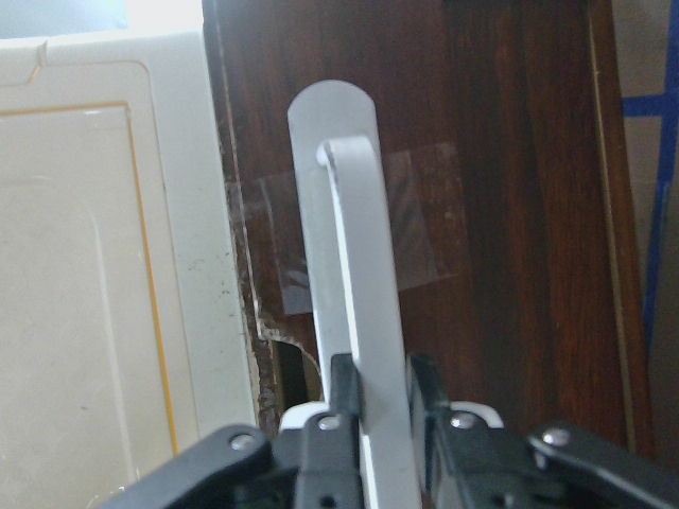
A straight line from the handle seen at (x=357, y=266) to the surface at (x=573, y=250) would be 16 cm long.
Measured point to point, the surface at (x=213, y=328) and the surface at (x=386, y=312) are 13 cm apart.
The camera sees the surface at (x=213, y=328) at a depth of 25 cm.
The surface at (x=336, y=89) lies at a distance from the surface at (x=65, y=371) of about 19 cm.
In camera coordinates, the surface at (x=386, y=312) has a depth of 15 cm.
